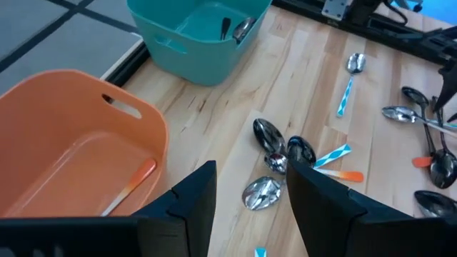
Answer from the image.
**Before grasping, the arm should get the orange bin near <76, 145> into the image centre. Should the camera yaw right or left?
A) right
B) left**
B

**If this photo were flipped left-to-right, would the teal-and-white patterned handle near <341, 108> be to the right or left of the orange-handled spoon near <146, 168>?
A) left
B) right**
A

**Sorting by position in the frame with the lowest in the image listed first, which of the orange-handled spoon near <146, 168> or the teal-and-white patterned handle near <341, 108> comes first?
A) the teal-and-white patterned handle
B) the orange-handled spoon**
B

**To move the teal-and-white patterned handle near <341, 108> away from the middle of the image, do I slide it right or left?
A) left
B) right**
B

